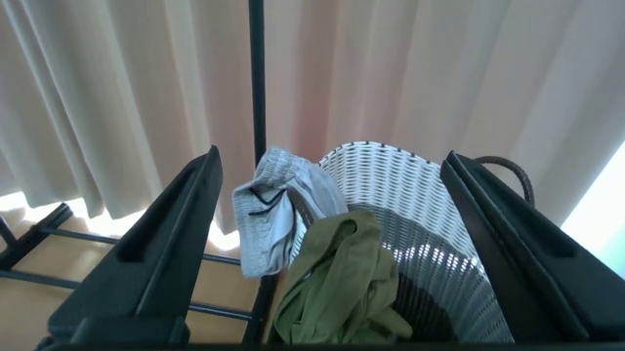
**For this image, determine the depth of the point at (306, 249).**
36.0cm, roughly.

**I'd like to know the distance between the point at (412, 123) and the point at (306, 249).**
Straight line: 58.2cm.

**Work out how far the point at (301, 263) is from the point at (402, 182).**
Best guess: 36.3cm.

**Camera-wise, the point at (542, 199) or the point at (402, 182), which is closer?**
That's the point at (402, 182).

